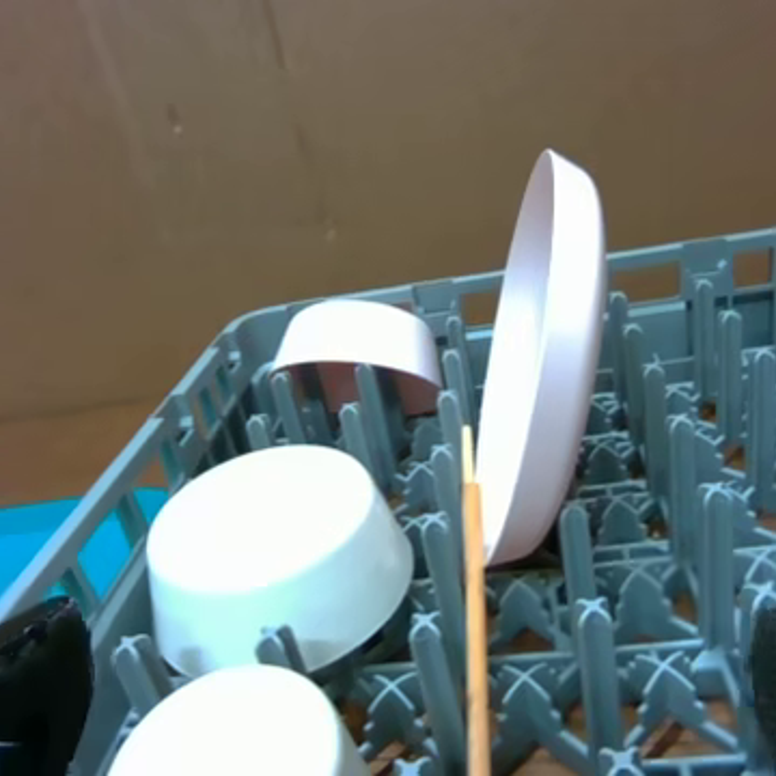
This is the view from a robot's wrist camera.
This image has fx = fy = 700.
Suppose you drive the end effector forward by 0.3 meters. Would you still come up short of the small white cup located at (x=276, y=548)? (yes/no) No
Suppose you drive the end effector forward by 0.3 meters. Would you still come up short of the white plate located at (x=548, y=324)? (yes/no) No
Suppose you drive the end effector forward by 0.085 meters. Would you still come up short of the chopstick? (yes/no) Yes
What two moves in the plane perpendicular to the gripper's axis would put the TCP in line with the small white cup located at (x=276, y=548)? 0.057 meters left, 0.101 meters down
